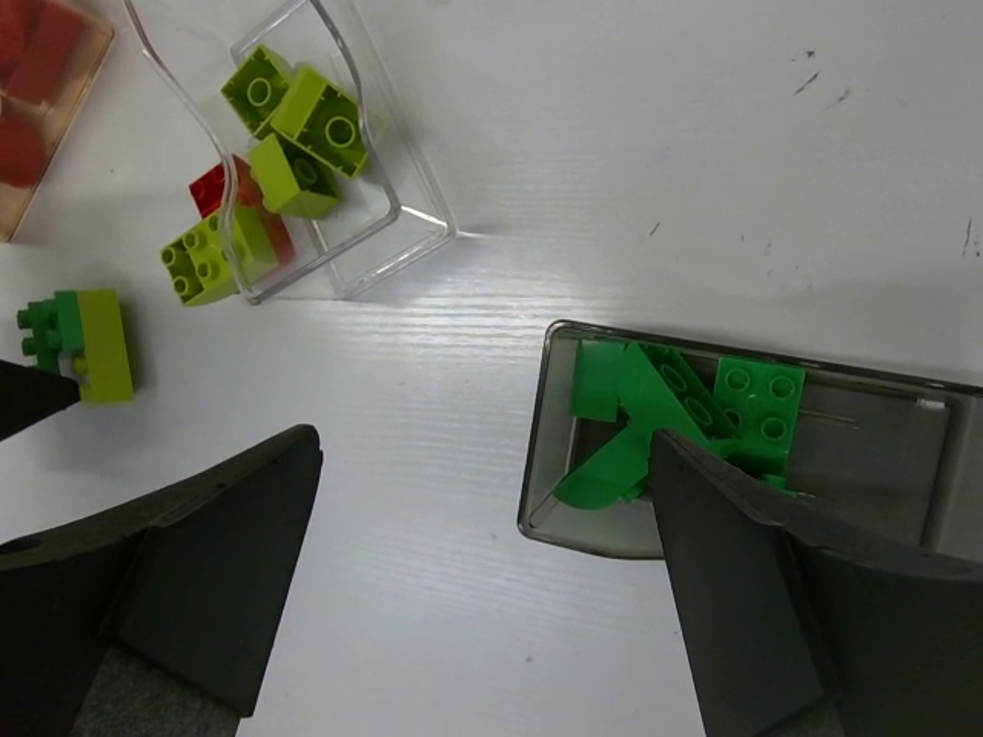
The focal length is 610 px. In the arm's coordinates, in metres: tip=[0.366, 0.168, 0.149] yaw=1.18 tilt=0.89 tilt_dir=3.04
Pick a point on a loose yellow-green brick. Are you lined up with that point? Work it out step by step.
Loose yellow-green brick: at (200, 260)
Going straight down, the gripper lands at: (570, 405)
Offset right in the image ~ -0.179 m
Offset up in the image ~ 0.064 m
Image right, in the arm's axes = (cos(yaw), sin(yaw)) = (cos(1.18), sin(1.18)) = (0.381, 0.925)
Image up, in the arm's axes = (-sin(yaw), cos(yaw)) = (-0.925, 0.381)
Move = offset right * image right + offset up * image up = -0.179 * (0.381, 0.925) + 0.064 * (-0.925, 0.381) = (-0.127, -0.141) m
Goal = tip + move = (0.366, 0.168) + (-0.127, -0.141) = (0.239, 0.027) m
Distance to move = sqrt((-0.127)**2 + (-0.141)**2) = 0.190 m
Lined up (within 0.02 m)? 0.190 >= 0.02, so no
